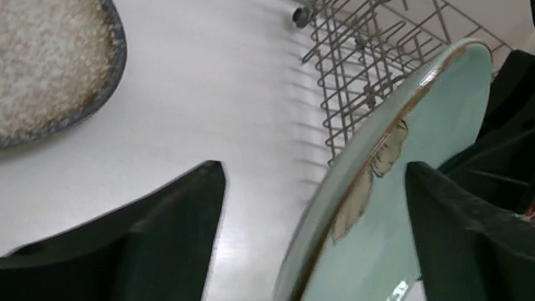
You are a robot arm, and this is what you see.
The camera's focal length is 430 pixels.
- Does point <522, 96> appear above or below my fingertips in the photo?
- Above
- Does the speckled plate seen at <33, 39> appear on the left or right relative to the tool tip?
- Left
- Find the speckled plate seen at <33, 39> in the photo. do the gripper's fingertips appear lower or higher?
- Lower
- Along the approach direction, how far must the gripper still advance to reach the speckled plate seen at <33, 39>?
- Roughly 22.7 cm
